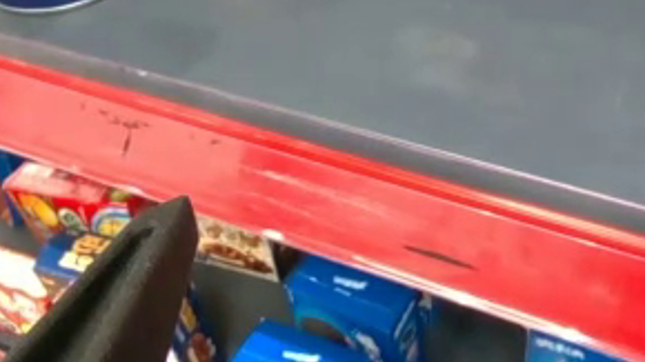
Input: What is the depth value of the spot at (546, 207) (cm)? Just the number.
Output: 23.2
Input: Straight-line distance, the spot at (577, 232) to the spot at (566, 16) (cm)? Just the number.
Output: 11.2
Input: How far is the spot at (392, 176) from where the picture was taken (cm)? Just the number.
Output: 25.3
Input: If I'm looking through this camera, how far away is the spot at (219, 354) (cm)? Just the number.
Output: 73.3
